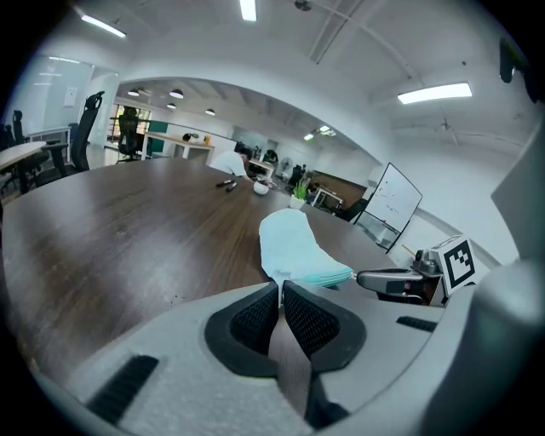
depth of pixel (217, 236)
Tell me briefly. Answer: In camera coordinates, pixel (217, 236) has a depth of 21.2cm.
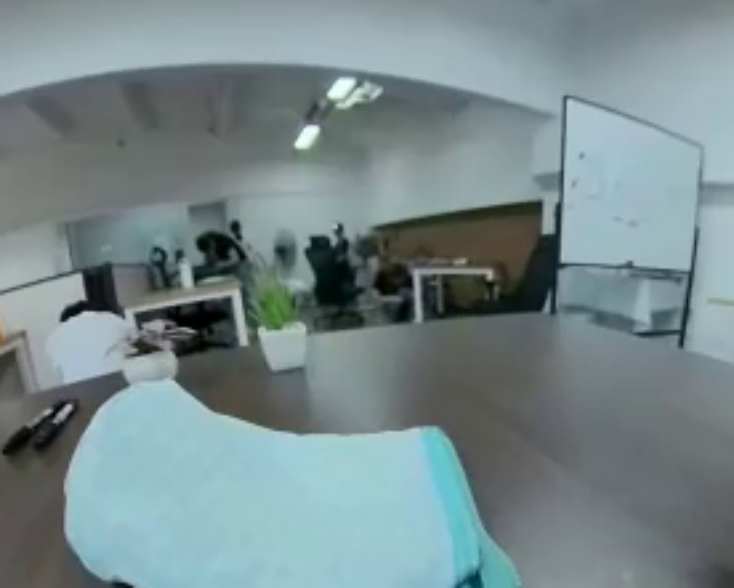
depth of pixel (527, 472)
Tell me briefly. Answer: In camera coordinates, pixel (527, 472) has a depth of 20.2cm.
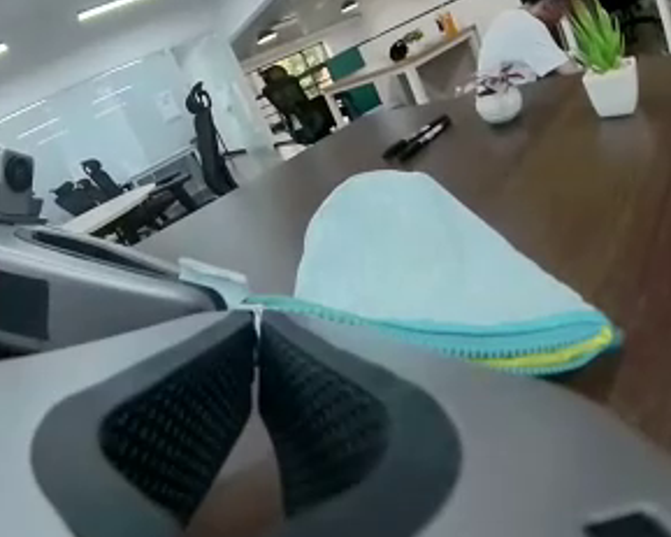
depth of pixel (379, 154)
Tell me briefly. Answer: In camera coordinates, pixel (379, 154) has a depth of 56.3cm.
